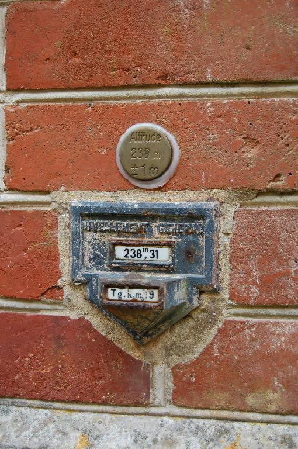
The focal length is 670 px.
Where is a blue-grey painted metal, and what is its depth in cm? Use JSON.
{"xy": [137, 273], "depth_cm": 46.2}
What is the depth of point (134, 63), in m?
0.48
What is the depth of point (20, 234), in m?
0.50
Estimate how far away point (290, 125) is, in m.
0.46
